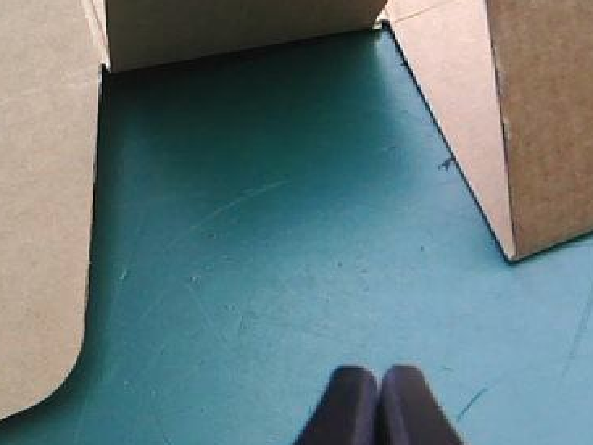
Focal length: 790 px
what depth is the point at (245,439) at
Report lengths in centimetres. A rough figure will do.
23 cm
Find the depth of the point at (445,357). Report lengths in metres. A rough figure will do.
0.23 m
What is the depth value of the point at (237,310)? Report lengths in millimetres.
242 mm
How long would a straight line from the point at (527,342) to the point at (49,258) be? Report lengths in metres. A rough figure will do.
0.15 m
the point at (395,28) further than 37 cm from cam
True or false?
false
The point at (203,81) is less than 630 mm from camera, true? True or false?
true
